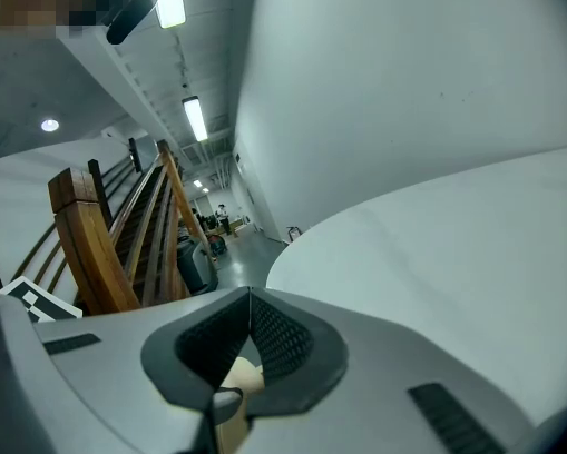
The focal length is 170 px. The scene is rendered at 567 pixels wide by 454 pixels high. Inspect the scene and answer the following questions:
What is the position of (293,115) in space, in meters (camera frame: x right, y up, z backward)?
(0.091, 0.753, -1.005)

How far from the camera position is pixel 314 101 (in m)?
0.78

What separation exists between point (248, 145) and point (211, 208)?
262.6 centimetres

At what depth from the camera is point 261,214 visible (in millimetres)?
3306

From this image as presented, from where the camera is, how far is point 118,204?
7.786 feet

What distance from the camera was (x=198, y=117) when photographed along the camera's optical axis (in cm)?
178.2

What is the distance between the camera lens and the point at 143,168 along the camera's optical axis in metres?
3.46

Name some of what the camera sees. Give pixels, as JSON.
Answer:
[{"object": "tabletop", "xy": [457, 259]}]

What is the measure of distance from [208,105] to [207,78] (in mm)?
586

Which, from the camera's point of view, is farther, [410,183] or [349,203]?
[349,203]

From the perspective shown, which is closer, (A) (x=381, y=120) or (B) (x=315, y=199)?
(A) (x=381, y=120)

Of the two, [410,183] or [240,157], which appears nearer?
[410,183]

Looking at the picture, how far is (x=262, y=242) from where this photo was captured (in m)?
3.44

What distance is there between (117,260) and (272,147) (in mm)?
1546

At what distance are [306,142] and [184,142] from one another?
2.94 metres

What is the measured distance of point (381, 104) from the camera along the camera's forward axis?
19.50 inches

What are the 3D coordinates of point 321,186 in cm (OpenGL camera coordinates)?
(26.7, 27.7, -115.0)

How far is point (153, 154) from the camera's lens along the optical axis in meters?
3.50
